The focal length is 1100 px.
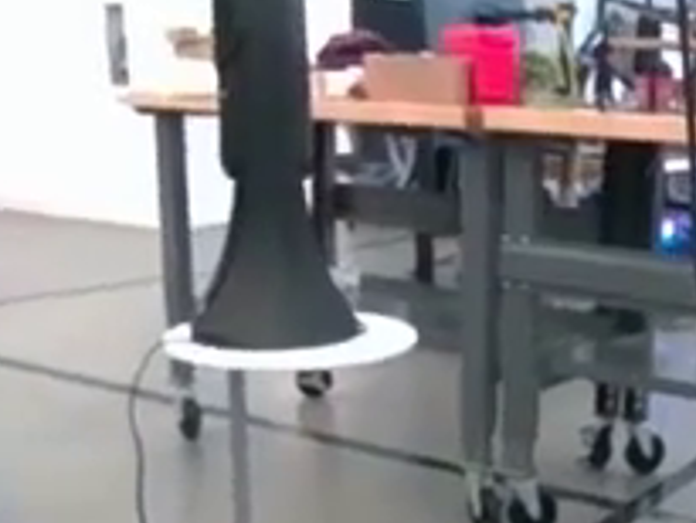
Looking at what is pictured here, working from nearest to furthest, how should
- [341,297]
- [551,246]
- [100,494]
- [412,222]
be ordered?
1. [341,297]
2. [551,246]
3. [100,494]
4. [412,222]

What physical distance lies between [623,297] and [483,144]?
0.459 metres

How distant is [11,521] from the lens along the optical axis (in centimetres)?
271.4

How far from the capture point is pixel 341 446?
126.40 inches

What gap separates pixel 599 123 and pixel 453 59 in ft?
1.485

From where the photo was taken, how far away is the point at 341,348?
173.4 cm

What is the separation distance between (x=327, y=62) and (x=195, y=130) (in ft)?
2.760

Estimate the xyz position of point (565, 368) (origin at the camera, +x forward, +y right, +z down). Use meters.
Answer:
(2.611, 0.521, 0.254)

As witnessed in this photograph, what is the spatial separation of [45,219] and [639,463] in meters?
3.874

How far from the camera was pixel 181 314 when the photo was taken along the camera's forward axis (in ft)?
11.241

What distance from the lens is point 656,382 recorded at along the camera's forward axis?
2.506 metres

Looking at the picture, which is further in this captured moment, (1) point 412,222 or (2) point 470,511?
(1) point 412,222

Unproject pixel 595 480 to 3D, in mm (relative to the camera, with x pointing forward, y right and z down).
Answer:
(2841, 653, 579)

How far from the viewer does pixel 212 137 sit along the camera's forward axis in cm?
370.3

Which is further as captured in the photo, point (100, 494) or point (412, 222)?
point (412, 222)

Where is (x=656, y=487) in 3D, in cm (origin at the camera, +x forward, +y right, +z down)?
(276.7, 80.3, 58.8)

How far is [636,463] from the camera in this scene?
9.528 ft

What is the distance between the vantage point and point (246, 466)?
1850 mm

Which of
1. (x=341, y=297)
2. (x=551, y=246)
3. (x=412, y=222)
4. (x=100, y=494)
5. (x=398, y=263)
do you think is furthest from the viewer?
(x=398, y=263)

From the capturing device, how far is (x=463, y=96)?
2.521 meters

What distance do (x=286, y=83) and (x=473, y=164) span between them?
828 mm

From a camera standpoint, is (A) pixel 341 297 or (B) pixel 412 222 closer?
(A) pixel 341 297

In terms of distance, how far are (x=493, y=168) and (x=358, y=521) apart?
906mm
